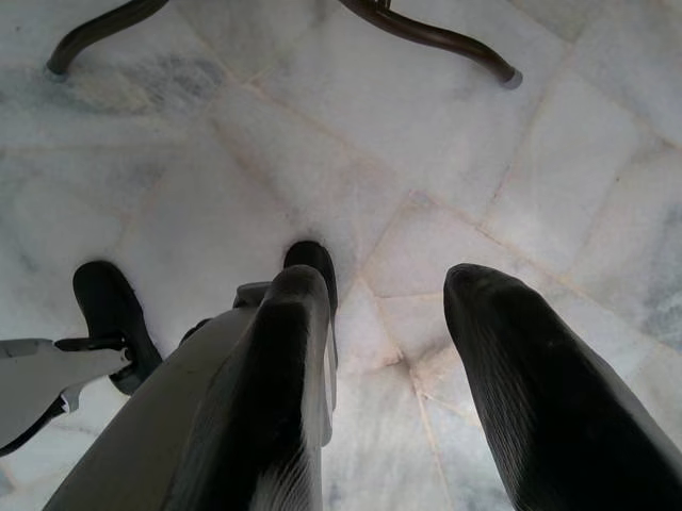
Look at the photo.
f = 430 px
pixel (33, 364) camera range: 41.0 centimetres.
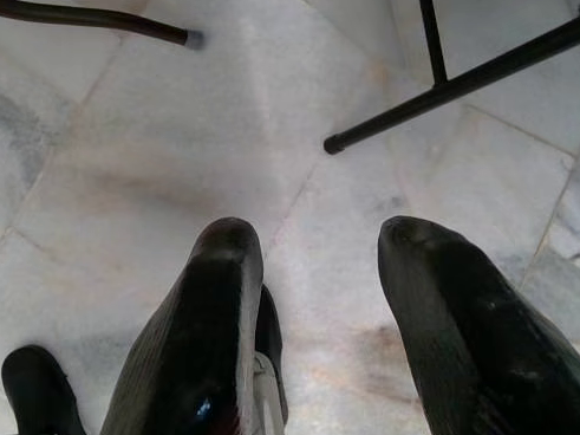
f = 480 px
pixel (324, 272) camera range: 64.4 centimetres.
